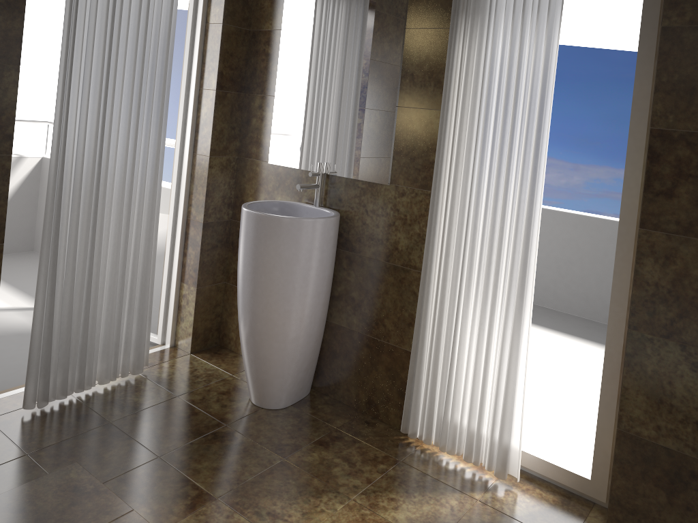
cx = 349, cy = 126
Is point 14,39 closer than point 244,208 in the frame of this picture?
Yes

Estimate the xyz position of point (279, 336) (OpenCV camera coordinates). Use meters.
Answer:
(-0.31, 0.92, 2.57)

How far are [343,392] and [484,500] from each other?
827mm

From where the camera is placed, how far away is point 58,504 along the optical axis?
69.1 inches

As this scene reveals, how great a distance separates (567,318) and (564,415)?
5.60 ft

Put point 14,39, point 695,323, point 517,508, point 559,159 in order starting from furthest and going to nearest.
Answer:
point 559,159 → point 14,39 → point 517,508 → point 695,323

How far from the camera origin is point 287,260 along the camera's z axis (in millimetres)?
2538

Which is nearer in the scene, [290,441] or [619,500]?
[619,500]

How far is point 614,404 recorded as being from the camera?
86.0 inches

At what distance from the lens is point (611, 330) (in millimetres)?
2204

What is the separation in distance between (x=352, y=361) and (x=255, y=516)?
2.94 ft

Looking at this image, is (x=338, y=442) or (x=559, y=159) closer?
(x=338, y=442)

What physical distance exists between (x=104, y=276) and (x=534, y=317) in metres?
3.21

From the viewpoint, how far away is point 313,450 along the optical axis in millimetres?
2381

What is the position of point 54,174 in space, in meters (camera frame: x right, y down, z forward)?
(-1.22, 0.20, 2.44)

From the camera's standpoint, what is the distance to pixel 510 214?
2323mm

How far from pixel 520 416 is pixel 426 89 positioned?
1368 millimetres

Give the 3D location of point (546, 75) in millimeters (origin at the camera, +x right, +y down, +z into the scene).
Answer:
(755, -192, 2254)

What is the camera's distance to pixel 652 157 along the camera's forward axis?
6.75 feet

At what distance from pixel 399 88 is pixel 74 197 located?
58.7 inches

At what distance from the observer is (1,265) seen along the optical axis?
2.35 meters

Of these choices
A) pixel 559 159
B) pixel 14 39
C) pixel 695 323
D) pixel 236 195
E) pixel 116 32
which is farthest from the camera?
pixel 559 159

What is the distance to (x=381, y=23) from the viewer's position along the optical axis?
2.76 metres
